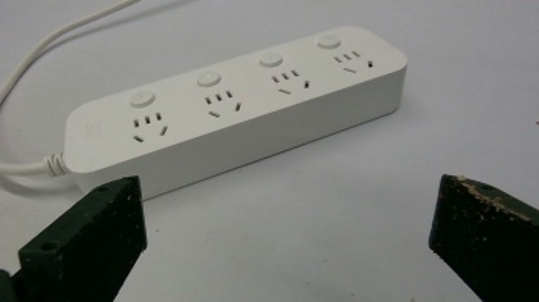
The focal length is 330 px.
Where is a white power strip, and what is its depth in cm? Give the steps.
Position in the image: (171, 131)
Endpoints: (67, 165), (405, 61)
Size in the image = sqrt((405 - 67)^2 + (165 - 61)^2) = 354 px
Actual size ≈ 19.6 cm
Distance from the camera = focal length * actual size / size in the image = 330 * 19.6 / 354 = 18.3 cm
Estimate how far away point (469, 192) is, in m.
0.081
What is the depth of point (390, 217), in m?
0.159
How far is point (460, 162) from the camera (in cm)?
17.8
